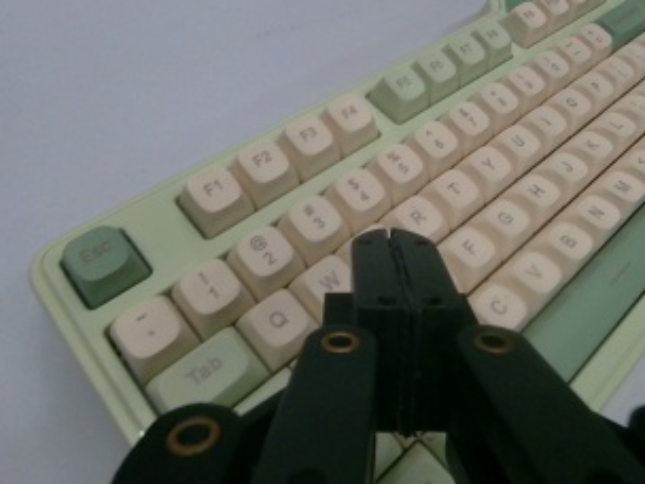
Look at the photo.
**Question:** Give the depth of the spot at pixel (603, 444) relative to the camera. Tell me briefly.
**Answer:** Depth: 5cm.

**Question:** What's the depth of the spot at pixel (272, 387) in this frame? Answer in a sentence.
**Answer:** It's roughly 12cm from the lens.

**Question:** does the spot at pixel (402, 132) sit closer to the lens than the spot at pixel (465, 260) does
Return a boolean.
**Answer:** false

